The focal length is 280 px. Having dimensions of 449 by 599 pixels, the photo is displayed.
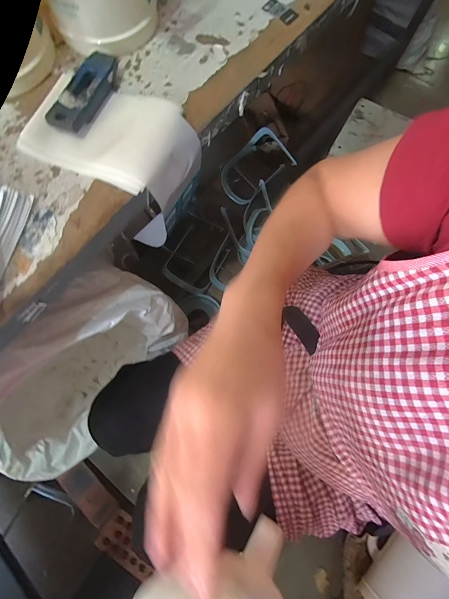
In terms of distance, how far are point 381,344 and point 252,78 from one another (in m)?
0.442

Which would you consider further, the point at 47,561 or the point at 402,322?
the point at 47,561

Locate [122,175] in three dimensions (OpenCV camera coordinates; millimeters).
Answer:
(-129, -157, 359)

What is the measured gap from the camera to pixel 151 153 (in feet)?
1.196

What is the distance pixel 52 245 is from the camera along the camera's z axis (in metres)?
0.346

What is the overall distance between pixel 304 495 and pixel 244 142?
1.182 m

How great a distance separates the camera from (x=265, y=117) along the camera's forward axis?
1.204 meters

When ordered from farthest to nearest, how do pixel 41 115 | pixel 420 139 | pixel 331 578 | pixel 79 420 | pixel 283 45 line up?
1. pixel 331 578
2. pixel 79 420
3. pixel 283 45
4. pixel 41 115
5. pixel 420 139

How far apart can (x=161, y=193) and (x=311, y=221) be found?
21.7 cm

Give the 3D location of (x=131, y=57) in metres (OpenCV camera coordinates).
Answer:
(-0.142, -0.370, 0.431)

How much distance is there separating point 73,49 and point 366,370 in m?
0.589

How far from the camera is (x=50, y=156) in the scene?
0.382 metres

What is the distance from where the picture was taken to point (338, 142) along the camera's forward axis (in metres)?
1.056

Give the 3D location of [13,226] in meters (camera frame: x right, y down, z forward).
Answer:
(-0.257, -0.089, 0.345)

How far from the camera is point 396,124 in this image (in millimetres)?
1069

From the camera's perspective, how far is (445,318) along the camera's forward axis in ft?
0.573

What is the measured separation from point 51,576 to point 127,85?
46.45 inches

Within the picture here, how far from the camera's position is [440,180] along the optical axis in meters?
0.171

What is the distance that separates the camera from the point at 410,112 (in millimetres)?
1430

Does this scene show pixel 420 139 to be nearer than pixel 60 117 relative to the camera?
Yes

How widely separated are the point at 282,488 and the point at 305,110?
1.404 metres

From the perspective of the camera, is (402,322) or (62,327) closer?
(402,322)

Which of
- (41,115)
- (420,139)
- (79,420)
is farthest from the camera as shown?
(79,420)
